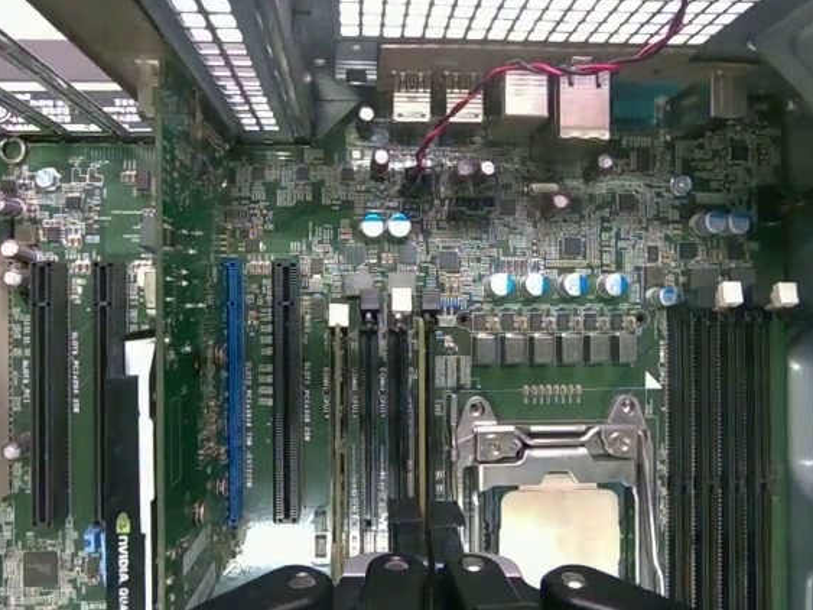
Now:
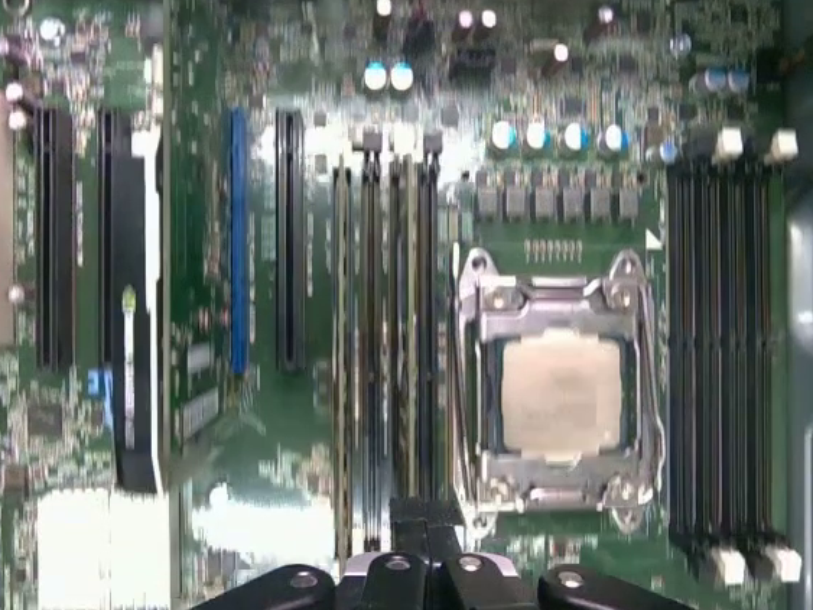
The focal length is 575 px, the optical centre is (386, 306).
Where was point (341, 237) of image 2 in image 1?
[338, 392]
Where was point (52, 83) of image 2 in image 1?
[48, 231]
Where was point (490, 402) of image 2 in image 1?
[487, 550]
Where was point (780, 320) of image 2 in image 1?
[780, 459]
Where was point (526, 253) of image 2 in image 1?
[524, 396]
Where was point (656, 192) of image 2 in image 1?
[655, 333]
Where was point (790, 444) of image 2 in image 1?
[791, 586]
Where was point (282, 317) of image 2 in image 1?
[279, 466]
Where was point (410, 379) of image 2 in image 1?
hidden
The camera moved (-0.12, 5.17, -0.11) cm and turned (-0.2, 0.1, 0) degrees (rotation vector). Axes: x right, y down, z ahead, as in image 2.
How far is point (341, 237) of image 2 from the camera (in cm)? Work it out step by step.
Match in image 1: (338, 392)
Lens distortion: small
With the camera's turn undone = (338, 392) rotated by (0.2, -0.1, 0) degrees = (337, 390)
Disparity in y = 390 - 237 = 153 px
Pixels from centre = 390 - 306 = 84 px
Depth = (focal length * move down - pixels from centre * move ahead) / disparity = (575 * 5.17 - 84 * (-0.11)) / 153 = (2972.75 - (-9.24)) / 153 = 2981.99 / 153 = 19.5 cm
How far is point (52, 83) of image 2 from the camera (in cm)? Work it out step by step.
Match in image 1: (48, 231)
Lens distortion: small
With the camera's turn undone = (48, 231) rotated by (0.2, -0.1, 0) degrees = (46, 229)
Disparity in y = 229 - 83 = 146 px
Pixels from centre = 229 - 306 = -77 px
Depth = (focal length * move down - pixels from centre * move ahead) / disparity = (575 * 5.17 - (-77) * (-0.11)) / 146 = (2972.75 - 8.47) / 146 = 2964.28 / 146 = 20.3 cm
